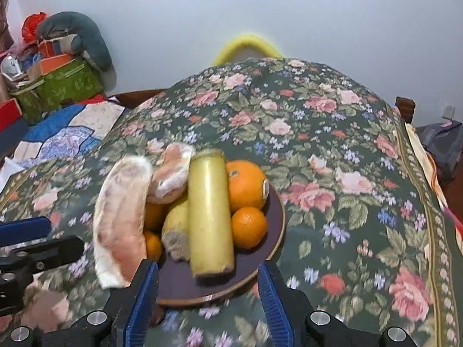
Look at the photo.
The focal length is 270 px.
> In a top-bottom mirrored copy of this photo, which side shows the peeled pomelo segment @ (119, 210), right or left?
left
> In the camera's view, should the gripper head right or left to get from the peeled pomelo segment to the long yellow-green fruit @ (212, 256)?
right
